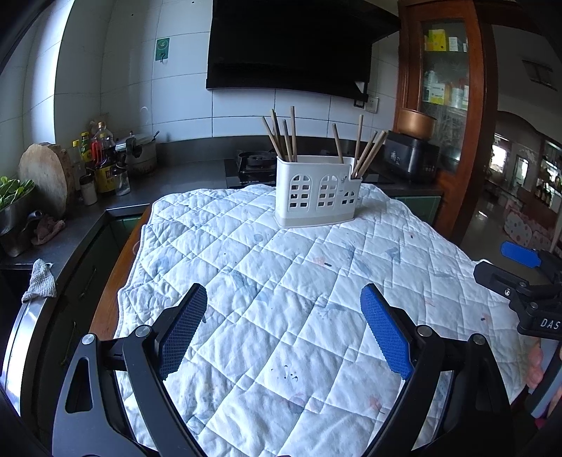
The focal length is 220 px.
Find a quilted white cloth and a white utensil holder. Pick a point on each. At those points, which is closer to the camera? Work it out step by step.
Quilted white cloth: pixel (285, 368), depth ~ 20.2 cm
White utensil holder: pixel (317, 191), depth ~ 43.7 cm
Compare the depths: 20.2 < 43.7
Closer to the camera: quilted white cloth
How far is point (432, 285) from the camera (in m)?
0.320
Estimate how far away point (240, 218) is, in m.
0.489
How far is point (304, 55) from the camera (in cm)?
83.7
